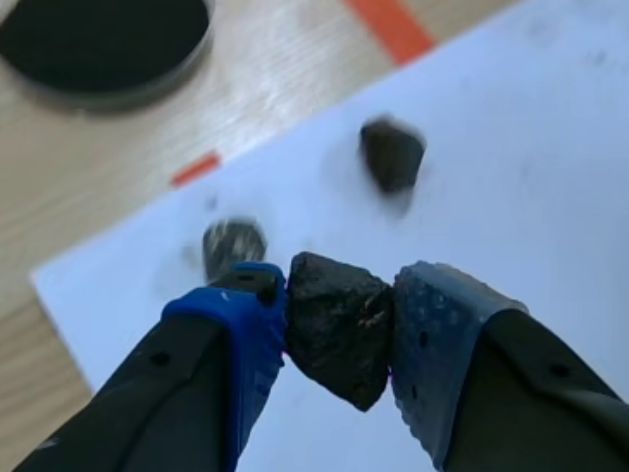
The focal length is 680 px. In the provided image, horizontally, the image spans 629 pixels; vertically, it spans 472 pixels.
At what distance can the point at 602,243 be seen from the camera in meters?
0.26

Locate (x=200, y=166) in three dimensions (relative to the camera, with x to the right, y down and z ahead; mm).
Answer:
(-42, -25, 247)

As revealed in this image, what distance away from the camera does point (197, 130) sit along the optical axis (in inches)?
9.95

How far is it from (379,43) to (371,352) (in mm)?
169

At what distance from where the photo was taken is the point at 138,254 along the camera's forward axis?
0.757 ft

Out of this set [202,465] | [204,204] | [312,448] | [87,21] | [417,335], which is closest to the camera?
[202,465]

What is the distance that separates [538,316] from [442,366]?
12.8 centimetres

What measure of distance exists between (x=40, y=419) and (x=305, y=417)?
0.09 m

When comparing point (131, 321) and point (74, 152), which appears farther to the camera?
point (74, 152)

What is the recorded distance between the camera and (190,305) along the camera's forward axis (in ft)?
0.39

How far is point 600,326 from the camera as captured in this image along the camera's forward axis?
9.54 inches

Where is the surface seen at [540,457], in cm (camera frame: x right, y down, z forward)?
(3.3, 3.2, 9.9)

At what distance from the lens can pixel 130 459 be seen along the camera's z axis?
0.261 feet

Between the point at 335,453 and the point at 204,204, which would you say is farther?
the point at 204,204

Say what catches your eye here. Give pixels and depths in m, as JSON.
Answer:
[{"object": "white paper", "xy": [600, 169], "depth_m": 0.267}]

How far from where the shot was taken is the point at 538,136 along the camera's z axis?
26.9cm

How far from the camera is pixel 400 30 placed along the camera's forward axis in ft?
0.92

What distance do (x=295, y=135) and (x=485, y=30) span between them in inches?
3.67
